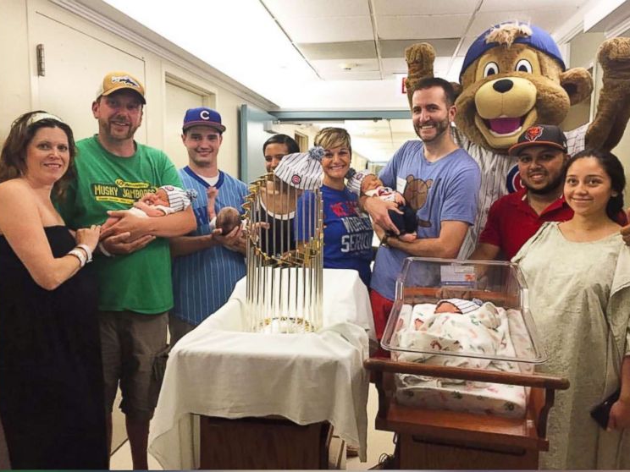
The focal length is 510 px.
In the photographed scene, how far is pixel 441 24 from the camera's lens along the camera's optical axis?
1467 mm

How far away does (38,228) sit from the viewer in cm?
143

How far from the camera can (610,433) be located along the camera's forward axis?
4.76ft

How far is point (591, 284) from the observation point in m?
1.41

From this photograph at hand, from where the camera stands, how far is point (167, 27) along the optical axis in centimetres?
148

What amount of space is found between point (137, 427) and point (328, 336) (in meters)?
0.65

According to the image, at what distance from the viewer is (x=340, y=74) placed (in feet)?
5.21

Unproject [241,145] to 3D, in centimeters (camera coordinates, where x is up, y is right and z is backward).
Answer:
(26, -21, -150)

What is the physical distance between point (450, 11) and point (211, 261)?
1.00m

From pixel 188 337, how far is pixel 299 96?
78 centimetres

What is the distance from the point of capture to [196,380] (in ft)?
4.44

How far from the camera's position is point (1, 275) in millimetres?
1447

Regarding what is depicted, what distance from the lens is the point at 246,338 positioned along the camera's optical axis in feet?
4.52

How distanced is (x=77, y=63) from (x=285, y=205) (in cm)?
69

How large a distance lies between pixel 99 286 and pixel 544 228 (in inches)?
50.4

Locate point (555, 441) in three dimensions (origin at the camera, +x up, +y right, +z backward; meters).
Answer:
(-0.58, 0.68, -1.46)

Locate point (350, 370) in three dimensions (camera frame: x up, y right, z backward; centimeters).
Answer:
(-34, 9, -131)

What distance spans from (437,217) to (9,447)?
142 cm
